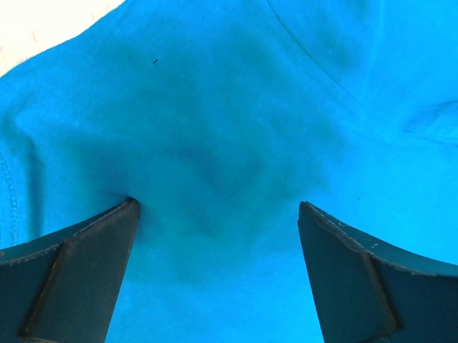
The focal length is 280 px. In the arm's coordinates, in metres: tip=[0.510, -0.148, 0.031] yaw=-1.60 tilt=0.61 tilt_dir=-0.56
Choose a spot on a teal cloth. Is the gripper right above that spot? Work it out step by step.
Teal cloth: at (223, 113)
Where the gripper would land: (209, 195)
Gap right in the picture ≈ 0.008 m
Gap up in the picture ≈ 0.046 m
Picture right, in the arm's axes = (cos(yaw), sin(yaw)) = (cos(-1.60), sin(-1.60)) = (-0.029, -1.000)
Picture up, in the arm's axes = (-sin(yaw), cos(yaw)) = (1.000, -0.029)
Move = gap right × picture right + gap up × picture up = 0.008 × (-0.029, -1.000) + 0.046 × (1.000, -0.029) = (0.046, -0.009) m
New position = tip + move = (0.510, -0.148) + (0.046, -0.009) = (0.556, -0.157) m
Distance to move = √(0.046² + (-0.009)²) = 0.047 m
Lined up (within 0.02 m)? 0.047 ≥ 0.02, so no
